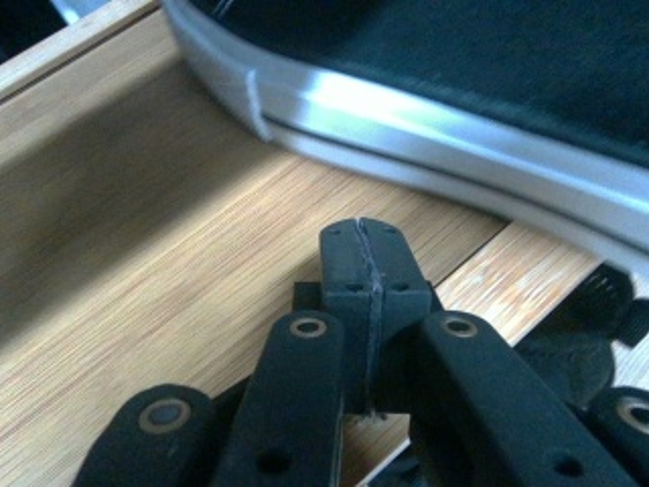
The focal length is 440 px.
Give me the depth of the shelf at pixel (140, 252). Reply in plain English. Its depth is about 133mm.
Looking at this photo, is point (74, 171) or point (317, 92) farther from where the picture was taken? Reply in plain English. Looks like point (74, 171).
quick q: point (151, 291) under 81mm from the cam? nope
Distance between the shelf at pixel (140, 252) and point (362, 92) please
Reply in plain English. Around 80mm.
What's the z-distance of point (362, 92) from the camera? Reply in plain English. 111mm, roughly.
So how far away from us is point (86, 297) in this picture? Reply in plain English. I'd estimate 128mm.
